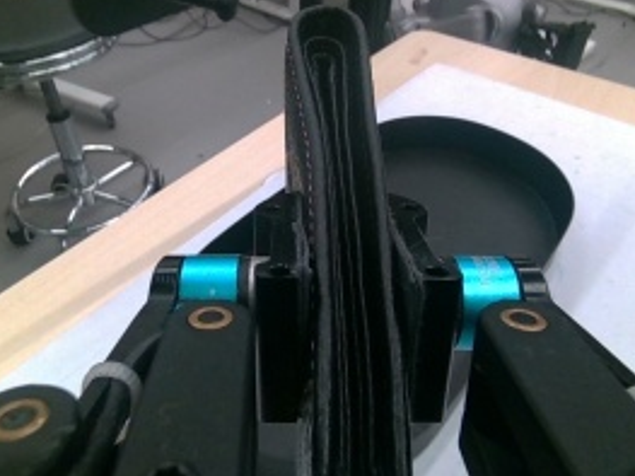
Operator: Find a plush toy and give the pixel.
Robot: I can't find the plush toy in this picture.
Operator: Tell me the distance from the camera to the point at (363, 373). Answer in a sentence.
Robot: In camera coordinates, the point at (363, 373) has a depth of 0.086 m.
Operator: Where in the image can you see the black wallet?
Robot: (353, 308)
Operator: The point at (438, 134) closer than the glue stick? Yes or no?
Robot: I can't see the glue stick here.
